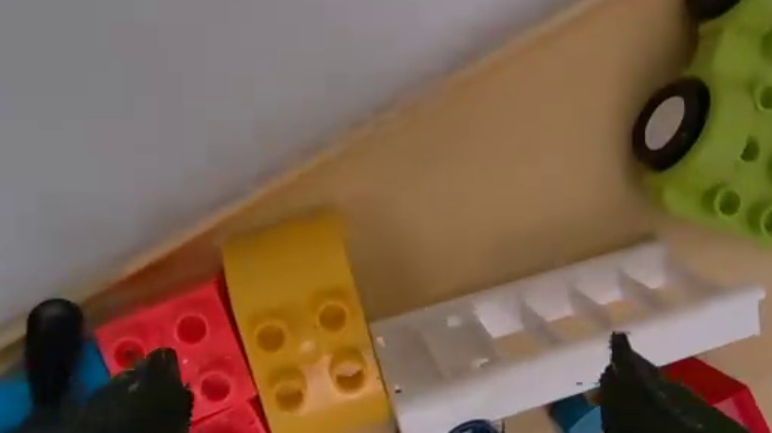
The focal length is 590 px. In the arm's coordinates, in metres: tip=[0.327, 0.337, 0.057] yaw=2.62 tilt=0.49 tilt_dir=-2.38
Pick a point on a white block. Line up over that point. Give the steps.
White block: at (448, 365)
Spot straight below the gripper: (355, 307)
Offset right in the image ≈ 0.023 m
Offset up in the image ≈ -0.014 m
Image right, in the arm's axes = (cos(yaw), sin(yaw)) = (cos(2.62), sin(2.62)) = (-0.867, 0.498)
Image up, in the arm's axes = (-sin(yaw), cos(yaw)) = (-0.498, -0.867)
Move = offset right × image right + offset up × image up = 0.023 × (-0.867, 0.498) + (-0.014) × (-0.498, -0.867) = (-0.013, 0.024) m
New position = tip + move = (0.327, 0.337) + (-0.013, 0.024) = (0.314, 0.361) m
Length of the move = √((-0.013)² + 0.024²) = 0.027 m
Lined up before the move (within 0.02 m)? 0.027 ≥ 0.02, so no
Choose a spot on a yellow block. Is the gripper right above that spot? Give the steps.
Yellow block: at (294, 302)
Spot straight below the gripper: (355, 307)
Offset right in the image ≈ -0.015 m
Offset up in the image ≈ 0.002 m
Image right, in the arm's axes = (cos(yaw), sin(yaw)) = (cos(2.62), sin(2.62)) = (-0.867, 0.498)
Image up, in the arm's axes = (-sin(yaw), cos(yaw)) = (-0.498, -0.867)
Move = offset right × image right + offset up × image up = -0.015 × (-0.867, 0.498) + 0.002 × (-0.498, -0.867) = (0.012, -0.009) m
New position = tip + move = (0.327, 0.337) + (0.012, -0.009) = (0.339, 0.328) m
Length of the move = √(0.012² + (-0.009)²) = 0.015 m
Lined up (within 0.02 m)? 0.015 < 0.02, so yes
